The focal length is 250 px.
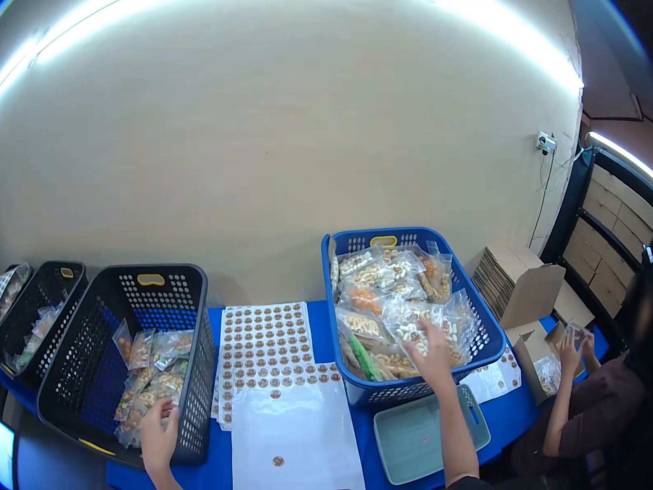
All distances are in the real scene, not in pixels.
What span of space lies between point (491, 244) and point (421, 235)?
0.481 meters

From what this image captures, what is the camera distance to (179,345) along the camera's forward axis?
2.118 ft

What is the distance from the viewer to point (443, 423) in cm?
33.2

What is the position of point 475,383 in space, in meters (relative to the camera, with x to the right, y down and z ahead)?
(0.538, 0.480, 0.670)

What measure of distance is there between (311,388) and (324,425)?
0.431 feet

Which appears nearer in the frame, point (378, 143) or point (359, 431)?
point (359, 431)

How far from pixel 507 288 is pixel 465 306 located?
1.528 ft

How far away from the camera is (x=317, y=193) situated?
0.820 m

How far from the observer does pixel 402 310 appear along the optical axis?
0.681m

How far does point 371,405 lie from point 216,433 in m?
0.449

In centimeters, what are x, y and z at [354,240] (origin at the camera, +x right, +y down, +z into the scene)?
(9.7, -1.6, 87.4)

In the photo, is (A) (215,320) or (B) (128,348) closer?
(B) (128,348)

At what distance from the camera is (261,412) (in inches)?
23.54

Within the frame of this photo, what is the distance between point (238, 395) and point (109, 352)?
0.446 metres

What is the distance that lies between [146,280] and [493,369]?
126.8 cm

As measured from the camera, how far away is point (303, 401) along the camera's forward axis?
25.44 inches

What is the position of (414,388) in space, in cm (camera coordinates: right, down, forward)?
(22.1, 34.5, 51.1)

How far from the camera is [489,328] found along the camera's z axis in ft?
1.767

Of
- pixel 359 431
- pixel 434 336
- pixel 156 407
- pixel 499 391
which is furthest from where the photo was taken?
pixel 499 391

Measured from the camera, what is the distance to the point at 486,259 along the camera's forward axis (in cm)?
105.1

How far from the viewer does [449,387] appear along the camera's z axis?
34.5 centimetres

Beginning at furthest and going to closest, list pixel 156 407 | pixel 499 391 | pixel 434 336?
pixel 499 391
pixel 434 336
pixel 156 407
